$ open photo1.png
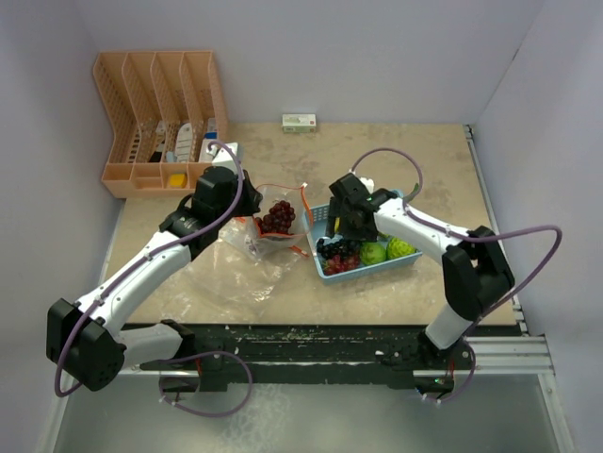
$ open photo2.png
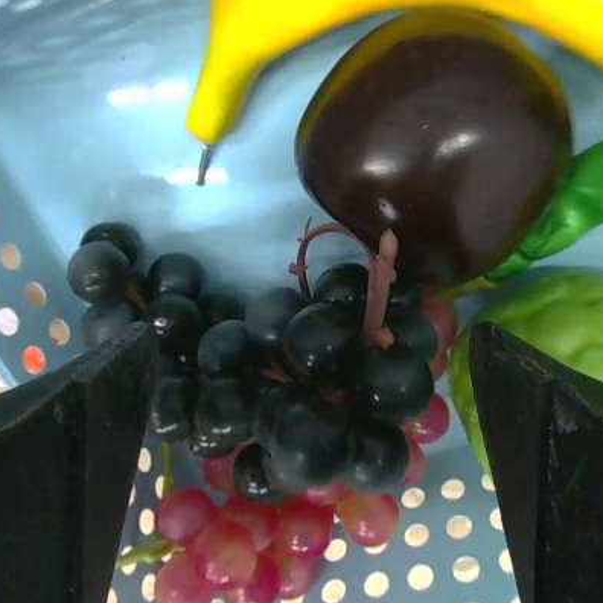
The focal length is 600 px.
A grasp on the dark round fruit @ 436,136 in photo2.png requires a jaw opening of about 0.057 meters.
